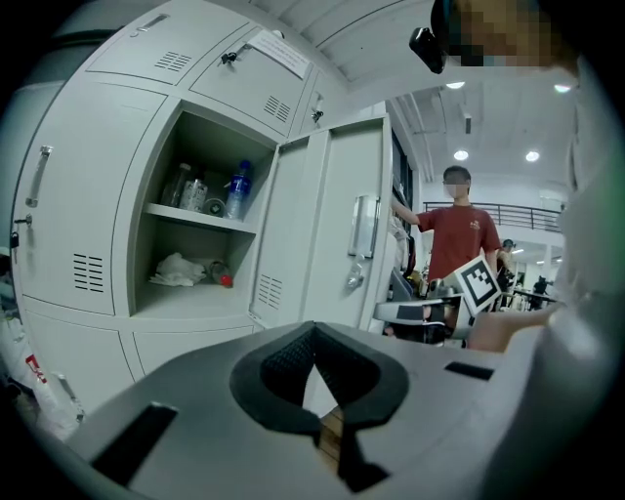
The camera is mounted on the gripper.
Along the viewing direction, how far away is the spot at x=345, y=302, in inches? About 8.1 in
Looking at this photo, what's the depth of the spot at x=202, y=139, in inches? About 11.2 in
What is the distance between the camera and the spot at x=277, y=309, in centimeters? About 27.9 cm
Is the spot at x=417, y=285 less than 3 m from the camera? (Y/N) N
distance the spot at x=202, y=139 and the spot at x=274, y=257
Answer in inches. About 15.0 in
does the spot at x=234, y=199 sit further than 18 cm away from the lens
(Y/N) Y
